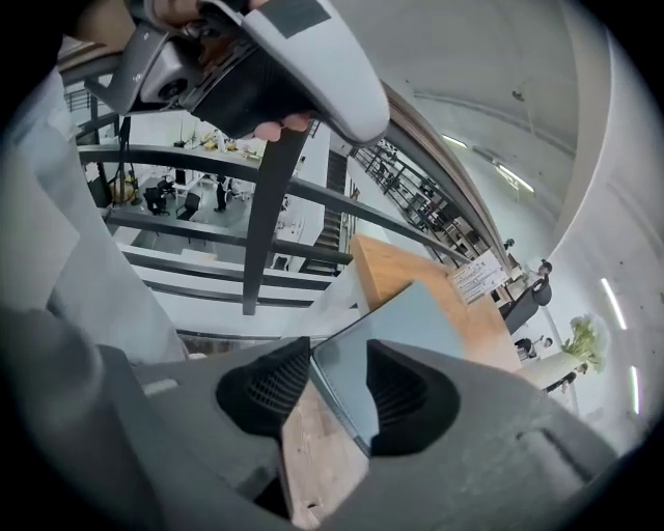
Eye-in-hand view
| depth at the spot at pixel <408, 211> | 316.3 centimeters |
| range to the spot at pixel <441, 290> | 29.8 centimeters |
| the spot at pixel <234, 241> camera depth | 33.4 centimeters |
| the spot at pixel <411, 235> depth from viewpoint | 48.3 centimeters |
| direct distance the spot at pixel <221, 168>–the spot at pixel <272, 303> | 60.9 centimeters |
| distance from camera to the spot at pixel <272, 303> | 69.6 centimeters |
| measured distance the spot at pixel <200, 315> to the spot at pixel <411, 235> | 96.8 centimeters |
